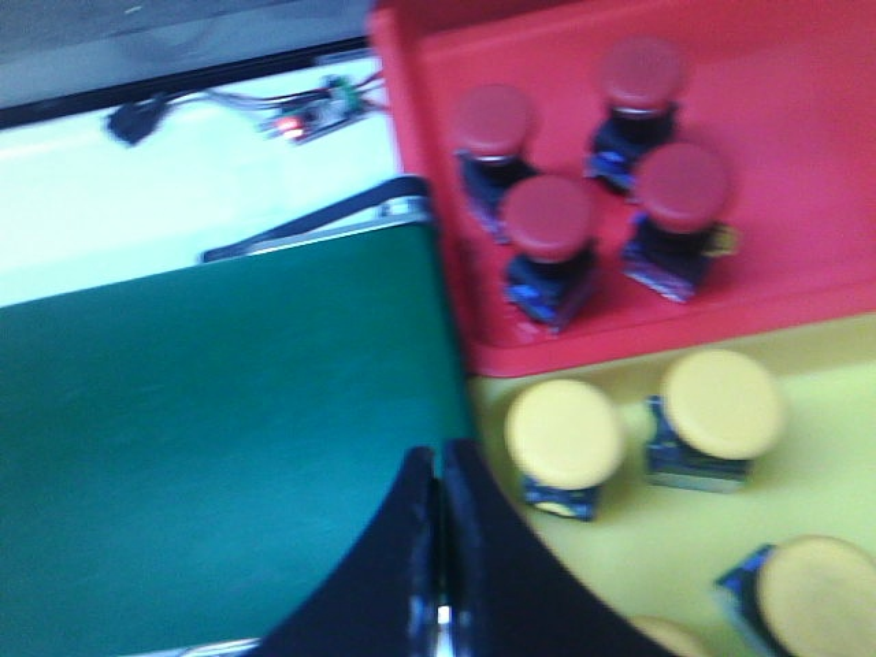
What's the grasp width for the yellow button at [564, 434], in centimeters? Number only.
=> 3.9
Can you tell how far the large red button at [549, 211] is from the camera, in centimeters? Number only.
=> 26.8
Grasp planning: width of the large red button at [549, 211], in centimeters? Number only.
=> 3.5
